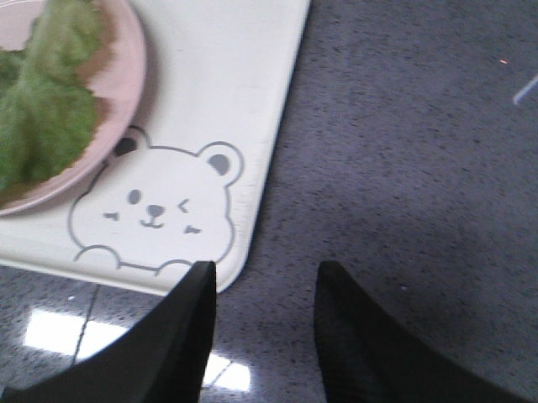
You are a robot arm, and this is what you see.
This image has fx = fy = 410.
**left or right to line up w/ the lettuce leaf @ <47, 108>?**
Left

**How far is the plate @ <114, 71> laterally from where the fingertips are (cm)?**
Left 11.1 cm

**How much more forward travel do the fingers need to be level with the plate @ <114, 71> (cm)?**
21.9 cm

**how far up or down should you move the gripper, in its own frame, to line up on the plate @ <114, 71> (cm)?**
Up 4.1 cm

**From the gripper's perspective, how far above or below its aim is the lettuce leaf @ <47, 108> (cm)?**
Up 1.9 cm

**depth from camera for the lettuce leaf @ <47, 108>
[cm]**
28.6 cm

